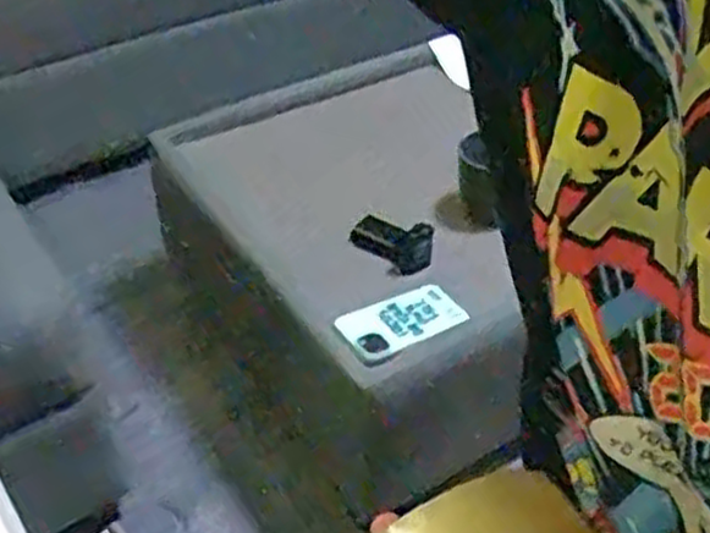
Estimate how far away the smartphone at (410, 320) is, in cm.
101.5
